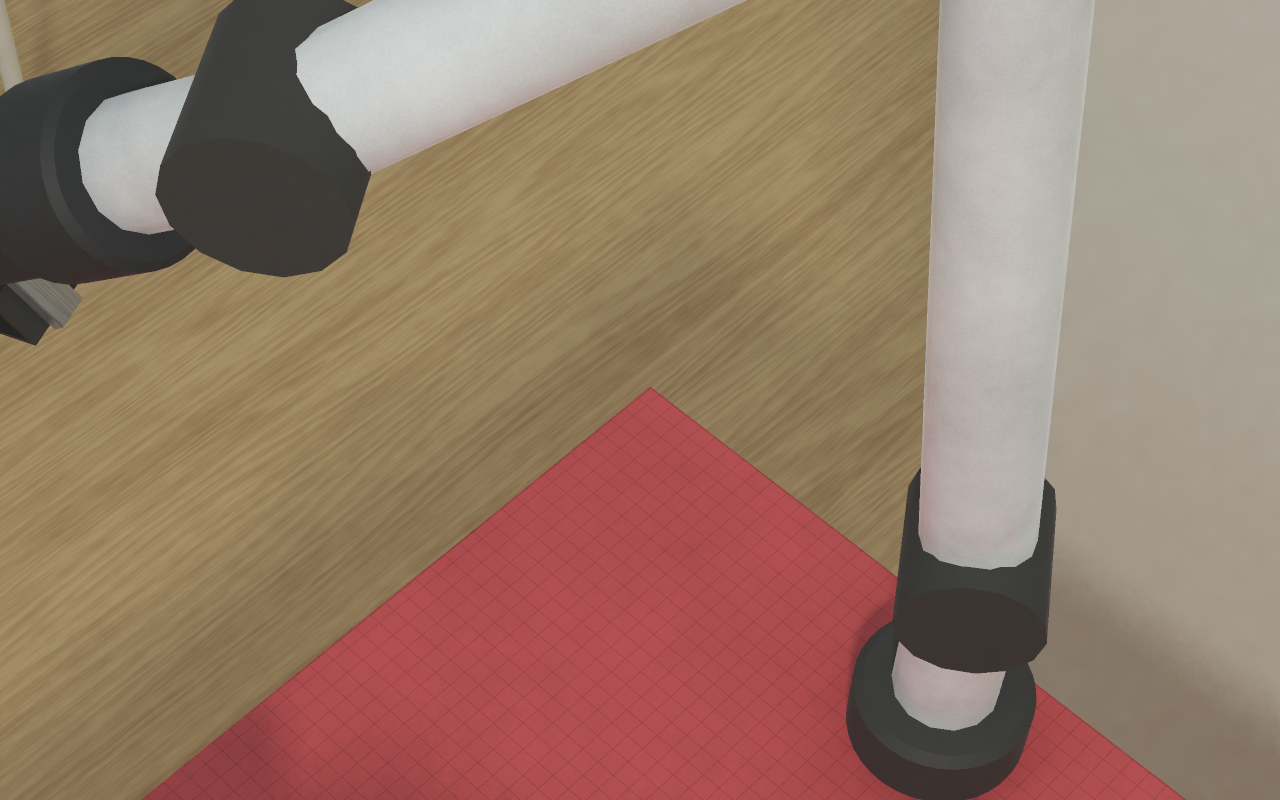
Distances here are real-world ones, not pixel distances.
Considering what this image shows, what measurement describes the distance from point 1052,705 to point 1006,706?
1.93 inches

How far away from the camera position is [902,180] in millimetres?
2226

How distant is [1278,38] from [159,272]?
1236 millimetres

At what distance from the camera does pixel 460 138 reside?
223.9cm

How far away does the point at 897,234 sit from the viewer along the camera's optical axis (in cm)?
218.6

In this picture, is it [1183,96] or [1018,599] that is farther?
[1183,96]

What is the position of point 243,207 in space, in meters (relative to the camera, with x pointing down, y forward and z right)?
(-0.054, 0.694, -0.111)

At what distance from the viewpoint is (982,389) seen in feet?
2.681

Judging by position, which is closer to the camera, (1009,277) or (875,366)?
(1009,277)

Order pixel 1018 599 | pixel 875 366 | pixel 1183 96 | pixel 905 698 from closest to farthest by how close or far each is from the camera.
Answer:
pixel 1018 599 → pixel 905 698 → pixel 1183 96 → pixel 875 366

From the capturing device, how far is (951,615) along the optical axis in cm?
90.8

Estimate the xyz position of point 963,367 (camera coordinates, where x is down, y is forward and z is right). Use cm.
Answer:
(-1.1, 81.3, 10.6)

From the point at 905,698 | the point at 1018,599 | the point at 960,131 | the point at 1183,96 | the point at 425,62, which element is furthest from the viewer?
the point at 1183,96

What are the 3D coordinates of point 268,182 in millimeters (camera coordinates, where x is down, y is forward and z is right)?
(-60, 684, -103)

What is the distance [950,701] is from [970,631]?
67mm

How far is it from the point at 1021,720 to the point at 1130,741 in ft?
1.912

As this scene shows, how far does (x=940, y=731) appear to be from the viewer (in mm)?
988

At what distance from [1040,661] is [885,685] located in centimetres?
59.2

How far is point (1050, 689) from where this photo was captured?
5.185 ft

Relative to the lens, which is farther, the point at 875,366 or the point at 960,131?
the point at 875,366

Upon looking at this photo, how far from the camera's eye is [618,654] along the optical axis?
1046 millimetres

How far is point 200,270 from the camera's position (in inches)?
84.02

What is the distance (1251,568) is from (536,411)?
2.683 feet
